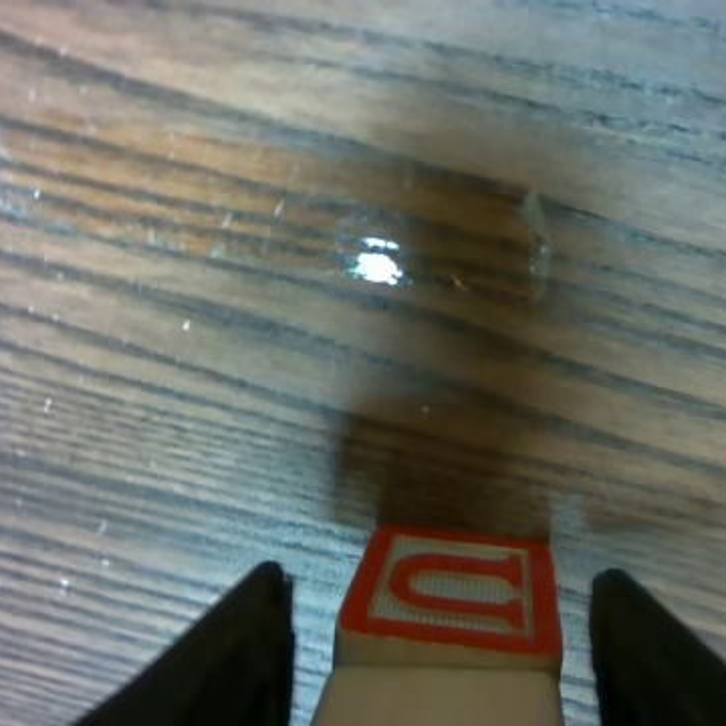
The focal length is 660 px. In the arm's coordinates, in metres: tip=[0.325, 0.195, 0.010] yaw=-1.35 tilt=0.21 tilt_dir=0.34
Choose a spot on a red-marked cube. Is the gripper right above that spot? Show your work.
Red-marked cube: at (452, 595)
Where the gripper would land: (456, 600)
Error right in the image ≈ -0.001 m
Error up in the image ≈ 0.002 m
Image right, in the arm's axes = (cos(yaw), sin(yaw)) = (cos(-1.35), sin(-1.35)) = (0.219, -0.976)
Image up, in the arm's axes = (-sin(yaw), cos(yaw)) = (0.976, 0.219)
Move = error right × image right + error up × image up = -0.001 × (0.219, -0.976) + 0.002 × (0.976, 0.219) = (0.002, 0.001) m
New position = tip + move = (0.325, 0.195) + (0.002, 0.001) = (0.327, 0.196) m
Distance to move = √(0.002² + 0.001²) = 0.002 m
Lined up (within 0.02 m)? 0.002 < 0.02, so yes
